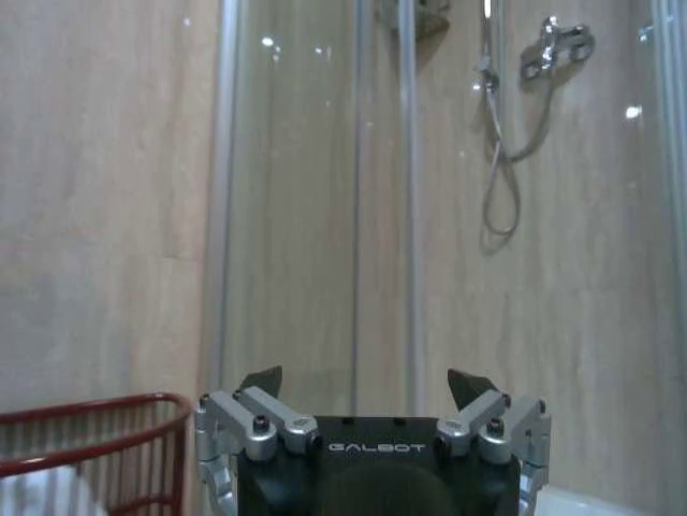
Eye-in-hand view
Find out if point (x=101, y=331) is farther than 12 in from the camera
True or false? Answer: true
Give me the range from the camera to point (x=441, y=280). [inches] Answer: Somewhere near 49.6 in.
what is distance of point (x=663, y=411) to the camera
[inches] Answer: 35.1 in.
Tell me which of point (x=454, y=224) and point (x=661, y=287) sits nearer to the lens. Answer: Point (x=661, y=287) is the nearer one.
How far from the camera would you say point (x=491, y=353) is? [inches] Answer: Depth: 45.0 in.
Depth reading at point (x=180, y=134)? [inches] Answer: Point (x=180, y=134) sits about 27.6 in away.
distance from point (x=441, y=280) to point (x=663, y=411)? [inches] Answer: Just about 25.2 in.
